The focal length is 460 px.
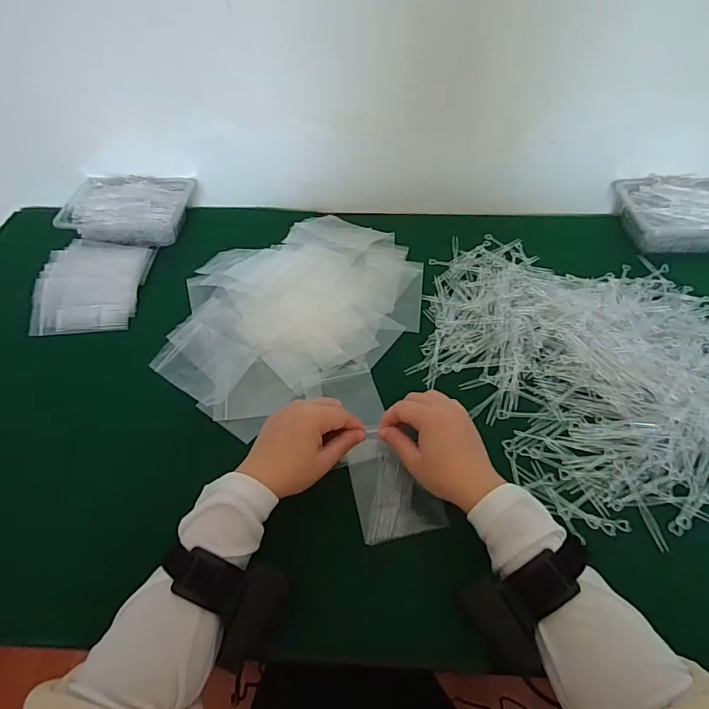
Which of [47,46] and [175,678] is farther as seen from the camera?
[47,46]

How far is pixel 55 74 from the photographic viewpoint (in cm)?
95.0

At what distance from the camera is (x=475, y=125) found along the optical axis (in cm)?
79.1

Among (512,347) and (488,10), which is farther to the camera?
(488,10)

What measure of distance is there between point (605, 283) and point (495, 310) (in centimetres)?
16.0

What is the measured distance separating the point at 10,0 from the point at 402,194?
0.795 metres

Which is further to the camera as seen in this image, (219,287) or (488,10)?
(488,10)

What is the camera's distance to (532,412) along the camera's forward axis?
1.666ft

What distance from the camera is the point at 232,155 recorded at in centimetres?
78.6

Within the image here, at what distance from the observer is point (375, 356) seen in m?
0.562

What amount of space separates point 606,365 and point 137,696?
0.524 m

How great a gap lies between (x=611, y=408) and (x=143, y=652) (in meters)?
0.485

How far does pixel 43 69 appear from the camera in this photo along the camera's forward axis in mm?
937

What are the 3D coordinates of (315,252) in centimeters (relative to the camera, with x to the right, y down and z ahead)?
(-5.4, -14.0, 64.2)

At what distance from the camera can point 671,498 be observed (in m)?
0.444

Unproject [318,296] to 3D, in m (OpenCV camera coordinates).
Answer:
(-0.047, -0.074, 0.599)

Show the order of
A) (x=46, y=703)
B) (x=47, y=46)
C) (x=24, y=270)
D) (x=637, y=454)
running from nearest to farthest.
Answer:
(x=46, y=703) < (x=637, y=454) < (x=24, y=270) < (x=47, y=46)

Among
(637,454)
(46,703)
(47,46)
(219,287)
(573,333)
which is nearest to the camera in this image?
(46,703)

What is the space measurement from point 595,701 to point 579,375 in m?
0.310

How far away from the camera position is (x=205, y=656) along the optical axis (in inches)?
13.79

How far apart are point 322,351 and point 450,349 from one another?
0.155 metres

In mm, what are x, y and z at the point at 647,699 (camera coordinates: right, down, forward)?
(189, 222, 300)

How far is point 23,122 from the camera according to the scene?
937mm
